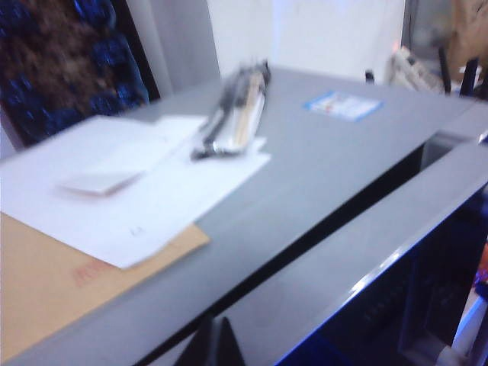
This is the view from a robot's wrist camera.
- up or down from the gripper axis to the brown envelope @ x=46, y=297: down
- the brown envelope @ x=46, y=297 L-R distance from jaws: left 9.3 cm
